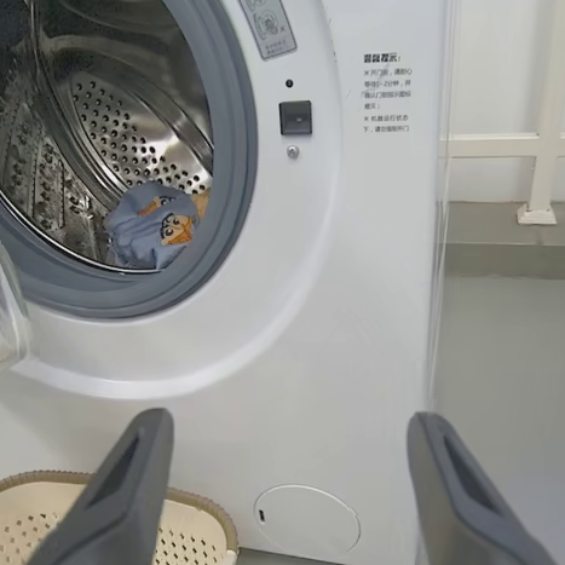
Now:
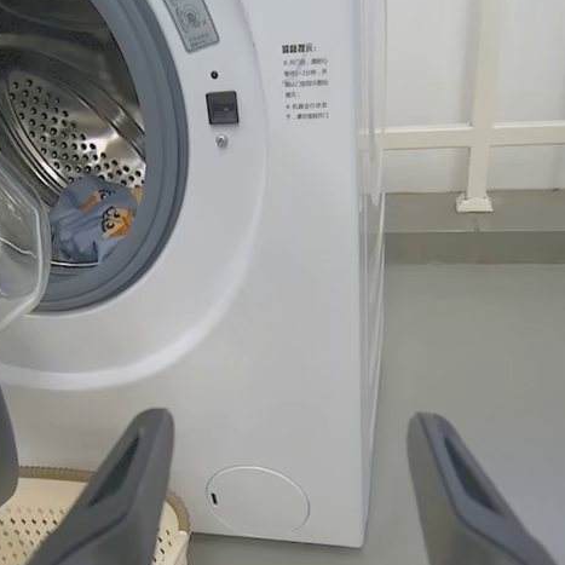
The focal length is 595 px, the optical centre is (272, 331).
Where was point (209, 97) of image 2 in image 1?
[283, 106]
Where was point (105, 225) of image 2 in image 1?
[164, 232]
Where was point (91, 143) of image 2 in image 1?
[151, 146]
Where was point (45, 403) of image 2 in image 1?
[97, 410]
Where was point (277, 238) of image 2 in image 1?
[346, 255]
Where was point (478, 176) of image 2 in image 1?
[542, 187]
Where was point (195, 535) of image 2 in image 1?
[241, 552]
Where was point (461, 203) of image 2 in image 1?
[523, 215]
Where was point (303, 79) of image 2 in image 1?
[384, 90]
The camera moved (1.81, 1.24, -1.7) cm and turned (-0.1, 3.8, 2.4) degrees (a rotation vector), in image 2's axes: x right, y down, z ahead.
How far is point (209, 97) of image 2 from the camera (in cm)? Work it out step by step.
Same point in image 1: (283, 106)
Lens distortion: small
Corrected for the turn = (283, 106) rotated by (0.1, -3.8, -2.4) degrees = (234, 105)
Parallax in x = 234 − 209 = 25 px
Pixels from centre = 234 − 272 = -38 px
Depth = (focal length × move right − pixels from centre × move ahead) ÷ parallax = (595 × 1.81 − (-38) × (-1.7)) ÷ 25 = (1076.95 − 64.6) ÷ 25 = 1012.35 ÷ 25 = 40.5 cm
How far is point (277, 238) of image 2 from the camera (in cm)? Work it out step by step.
Same point in image 1: (346, 255)
Lens distortion: small
Corrected for the turn = (346, 255) rotated by (0.1, -3.8, -2.4) degrees = (303, 252)
Parallax in x = 303 − 277 = 26 px
Pixels from centre = 303 − 272 = 31 px
Depth = (focal length × move right − pixels from centre × move ahead) ÷ parallax = (595 × 1.81 − 31 × (-1.7)) ÷ 26 = (1076.95 − (-52.7)) ÷ 26 = 1129.65 ÷ 26 = 43.4 cm
